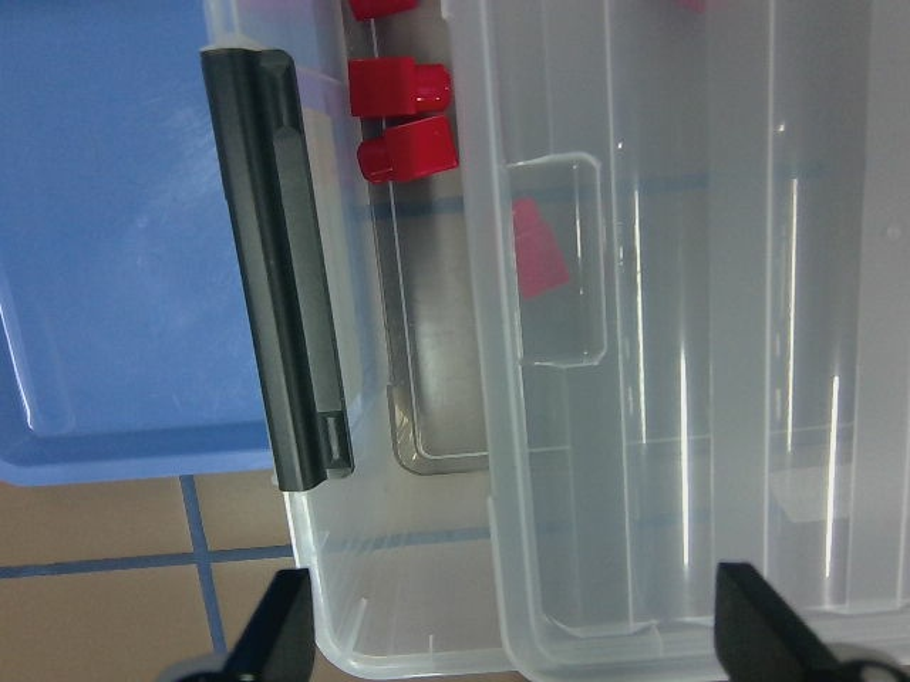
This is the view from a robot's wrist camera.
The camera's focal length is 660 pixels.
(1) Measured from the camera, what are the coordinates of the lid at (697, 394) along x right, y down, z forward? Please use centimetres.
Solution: 16.6, 3.5, 46.0
